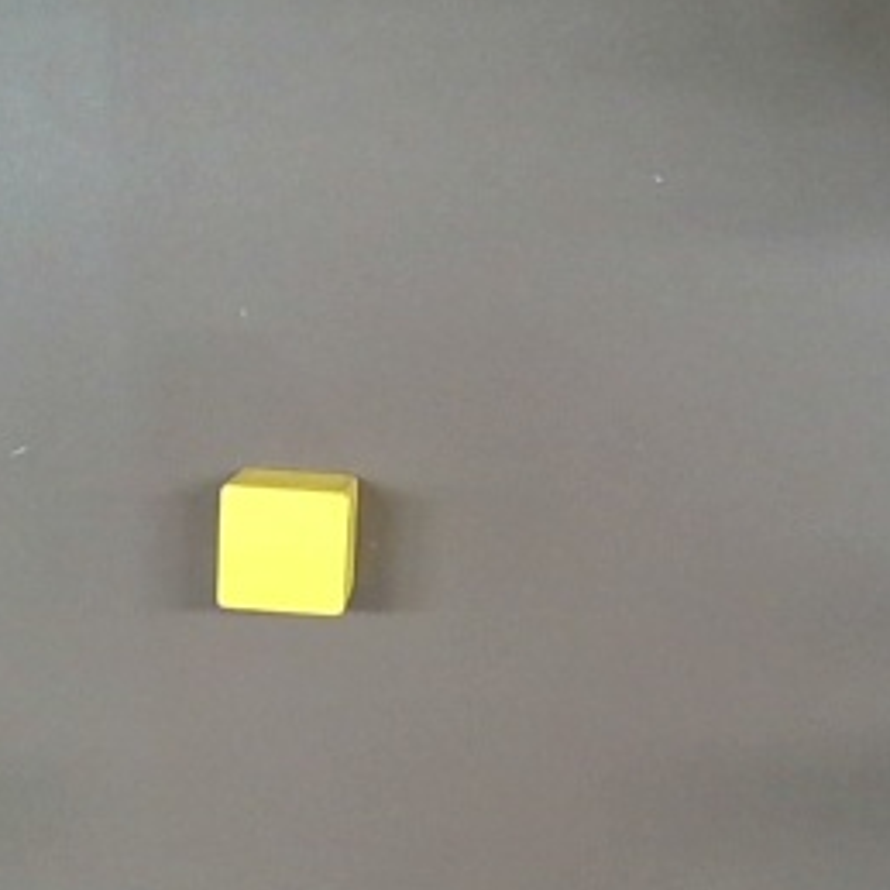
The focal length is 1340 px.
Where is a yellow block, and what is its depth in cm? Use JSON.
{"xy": [283, 520], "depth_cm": 51.0}
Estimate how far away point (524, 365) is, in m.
0.542
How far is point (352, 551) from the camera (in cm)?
53.2
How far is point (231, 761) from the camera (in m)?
0.588
